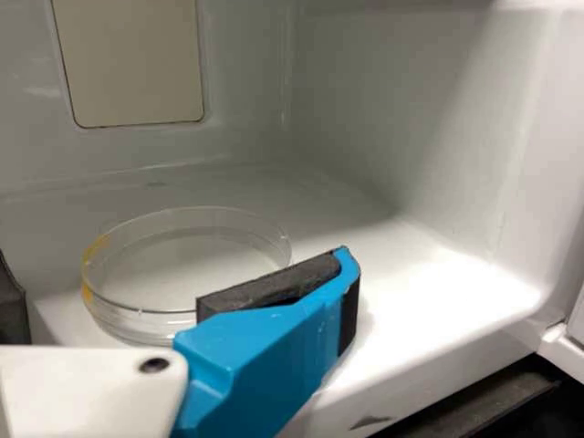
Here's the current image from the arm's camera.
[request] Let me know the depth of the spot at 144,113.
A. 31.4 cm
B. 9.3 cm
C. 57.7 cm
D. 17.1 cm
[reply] A
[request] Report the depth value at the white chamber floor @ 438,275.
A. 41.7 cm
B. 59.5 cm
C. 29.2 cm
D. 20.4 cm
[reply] D
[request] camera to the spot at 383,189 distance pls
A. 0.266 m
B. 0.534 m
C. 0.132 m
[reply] A
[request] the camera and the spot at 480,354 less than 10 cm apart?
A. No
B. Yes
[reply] A
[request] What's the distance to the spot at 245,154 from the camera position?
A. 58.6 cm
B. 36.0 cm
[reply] B
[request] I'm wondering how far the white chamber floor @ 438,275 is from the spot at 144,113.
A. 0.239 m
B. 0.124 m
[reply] A
